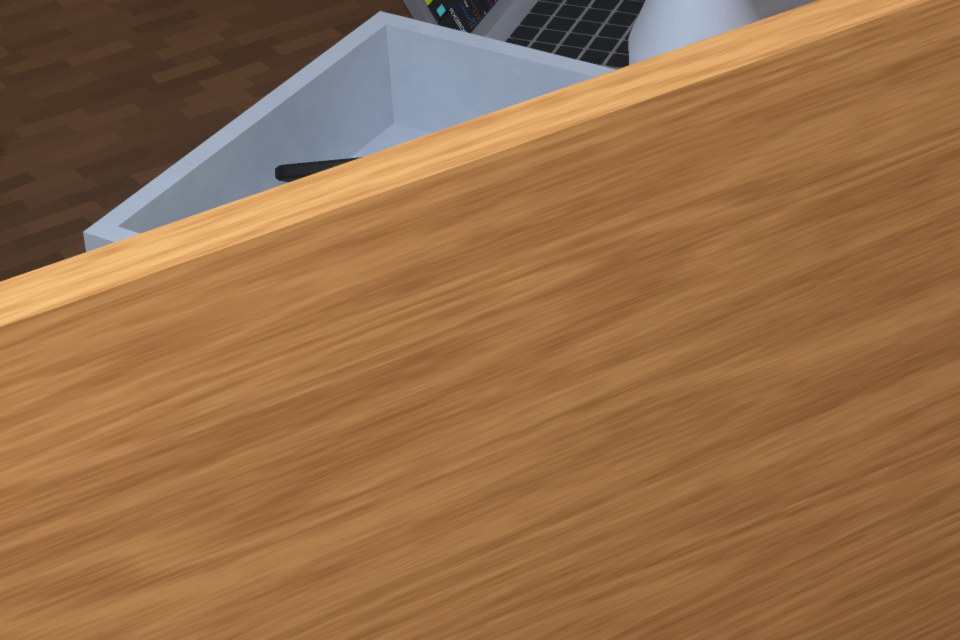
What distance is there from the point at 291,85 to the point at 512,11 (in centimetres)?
25.6

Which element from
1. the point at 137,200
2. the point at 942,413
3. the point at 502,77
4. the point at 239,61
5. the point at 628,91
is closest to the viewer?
the point at 628,91

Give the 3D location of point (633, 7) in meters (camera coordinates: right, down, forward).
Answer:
(0.106, -0.216, 1.752)

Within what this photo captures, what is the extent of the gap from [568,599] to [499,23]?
3.217 ft

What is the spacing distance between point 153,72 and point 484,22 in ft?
0.752

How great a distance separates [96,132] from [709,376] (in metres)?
0.946

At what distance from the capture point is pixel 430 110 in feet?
5.358

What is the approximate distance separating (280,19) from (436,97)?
0.215 m

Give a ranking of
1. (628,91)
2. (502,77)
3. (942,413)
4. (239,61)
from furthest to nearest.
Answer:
(239,61), (502,77), (942,413), (628,91)

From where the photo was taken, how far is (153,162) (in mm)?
1636

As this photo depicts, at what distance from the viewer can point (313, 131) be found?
1577 mm

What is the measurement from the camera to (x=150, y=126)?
1.675 m

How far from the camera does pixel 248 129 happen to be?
4.970 feet

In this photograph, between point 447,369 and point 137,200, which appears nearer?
point 447,369

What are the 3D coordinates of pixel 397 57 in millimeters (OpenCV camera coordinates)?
(-53, -168, 1625)

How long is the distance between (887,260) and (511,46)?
0.791 m

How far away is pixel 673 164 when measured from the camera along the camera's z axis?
29.30 inches

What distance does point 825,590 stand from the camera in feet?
2.878

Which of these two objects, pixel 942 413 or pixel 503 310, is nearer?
pixel 503 310

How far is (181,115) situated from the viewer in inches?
66.34

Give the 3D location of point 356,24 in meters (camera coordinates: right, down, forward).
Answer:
(-0.087, -0.208, 1.781)

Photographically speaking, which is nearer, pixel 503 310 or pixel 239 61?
pixel 503 310

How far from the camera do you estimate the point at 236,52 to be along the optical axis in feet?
5.758
